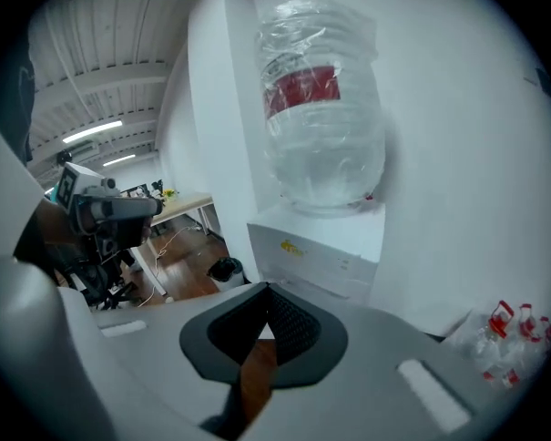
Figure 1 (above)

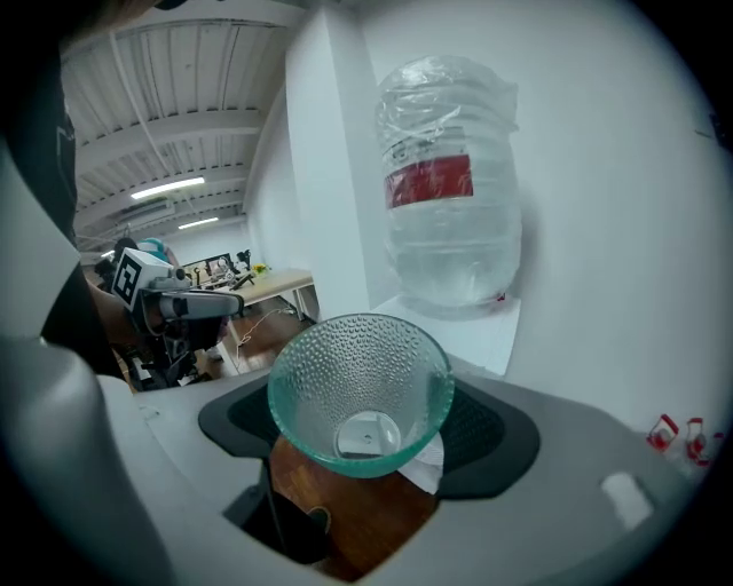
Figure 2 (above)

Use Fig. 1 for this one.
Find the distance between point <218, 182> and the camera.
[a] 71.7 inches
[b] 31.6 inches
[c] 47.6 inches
b

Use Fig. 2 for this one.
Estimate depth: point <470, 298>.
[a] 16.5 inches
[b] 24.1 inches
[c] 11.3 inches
c

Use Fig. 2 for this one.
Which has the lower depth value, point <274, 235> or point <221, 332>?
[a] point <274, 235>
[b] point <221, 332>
b

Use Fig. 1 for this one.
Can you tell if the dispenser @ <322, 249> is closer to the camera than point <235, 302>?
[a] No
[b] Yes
a

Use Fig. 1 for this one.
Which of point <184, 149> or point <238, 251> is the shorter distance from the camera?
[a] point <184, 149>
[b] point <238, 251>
b

